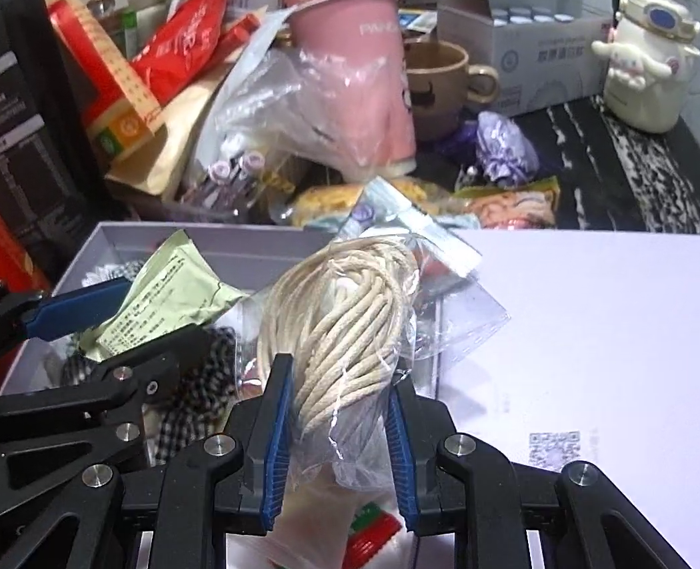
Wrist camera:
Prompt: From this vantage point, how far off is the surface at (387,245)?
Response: about 131 millimetres

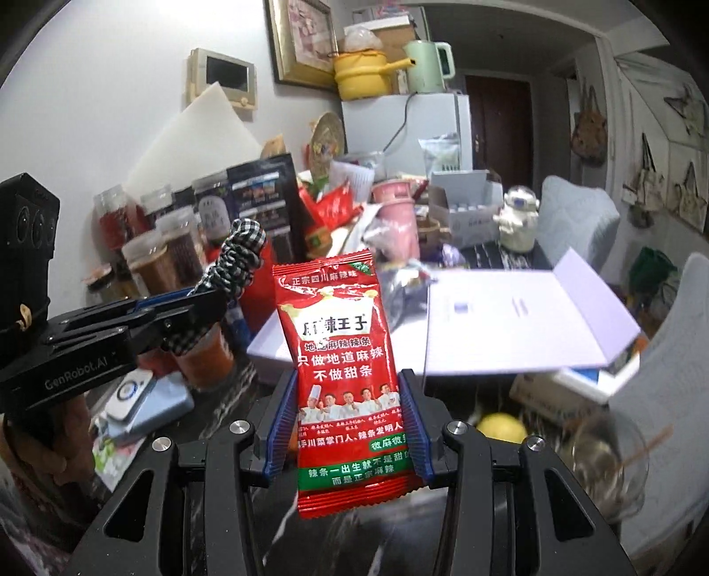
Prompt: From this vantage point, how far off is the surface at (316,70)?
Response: about 729 millimetres

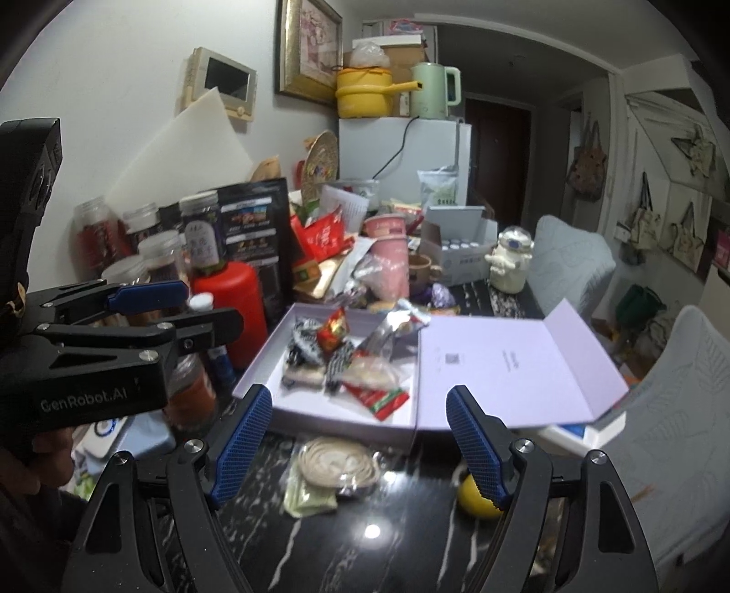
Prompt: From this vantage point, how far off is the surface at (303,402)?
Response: about 370 millimetres

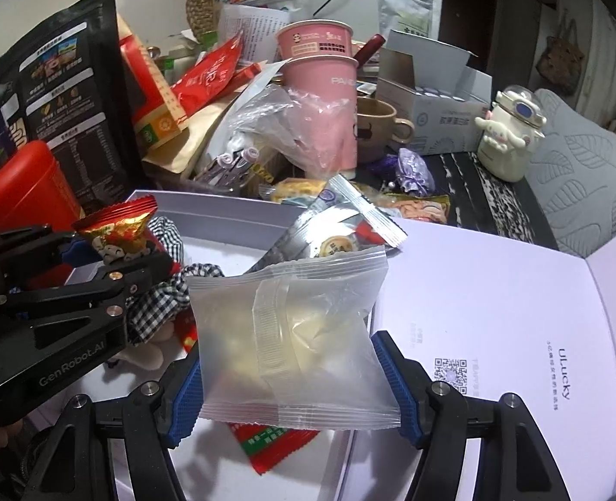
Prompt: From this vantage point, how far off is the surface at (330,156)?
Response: about 234 millimetres

